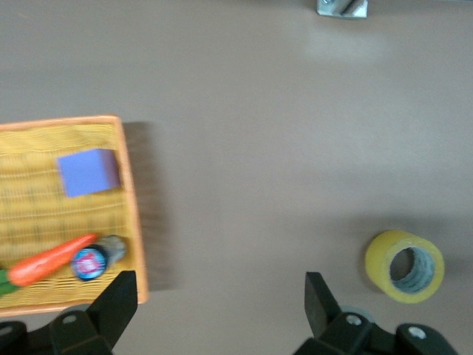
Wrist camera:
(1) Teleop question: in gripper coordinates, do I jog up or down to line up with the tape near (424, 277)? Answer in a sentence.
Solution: For pointing at the tape near (424, 277), the required vertical shift in the gripper's frame is down.
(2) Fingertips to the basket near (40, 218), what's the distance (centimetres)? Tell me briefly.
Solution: Approximately 44.5cm.
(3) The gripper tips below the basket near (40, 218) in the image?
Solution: Yes.
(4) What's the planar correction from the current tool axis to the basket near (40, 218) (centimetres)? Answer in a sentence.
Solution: The sideways and vertical offset from the gripper's axis to the basket near (40, 218) is 32.1cm to the left and 2.8cm down.
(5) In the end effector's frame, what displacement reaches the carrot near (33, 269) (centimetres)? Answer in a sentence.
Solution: It's 31.1cm to the left, 10.1cm down and 27.1cm forward.
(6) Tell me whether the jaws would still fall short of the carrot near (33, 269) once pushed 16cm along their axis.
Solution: yes
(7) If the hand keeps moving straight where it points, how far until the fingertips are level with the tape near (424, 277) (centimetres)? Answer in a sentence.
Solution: I'd say 28.7cm.
